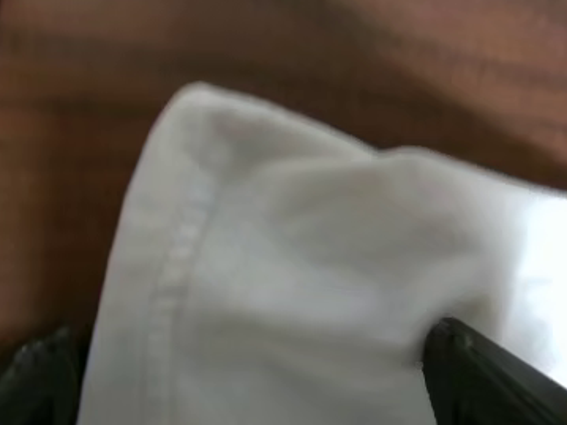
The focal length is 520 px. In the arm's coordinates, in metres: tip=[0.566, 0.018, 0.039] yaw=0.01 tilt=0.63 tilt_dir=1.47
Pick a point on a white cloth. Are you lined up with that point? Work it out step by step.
White cloth: at (307, 242)
Where the gripper would land if lowered vertically: (240, 327)
Error right in the picture ≈ 0.016 m
Error up in the picture ≈ 0.020 m
Picture right, in the arm's axes = (cos(yaw), sin(yaw)) = (cos(0.01), sin(0.01)) = (1.000, 0.010)
Picture up, in the arm's axes = (-sin(yaw), cos(yaw)) = (-0.010, 1.000)
Move = error right × picture right + error up × picture up = 0.016 × (1.000, 0.010) + 0.020 × (-0.010, 1.000) = (0.016, 0.020) m
Target = tip + move = (0.566, 0.018) + (0.016, 0.020) = (0.582, 0.038) m
Length of the move = √(0.016² + 0.020²) = 0.026 m
Lined up (within 0.02 m)? 0.026 ≥ 0.02, so no
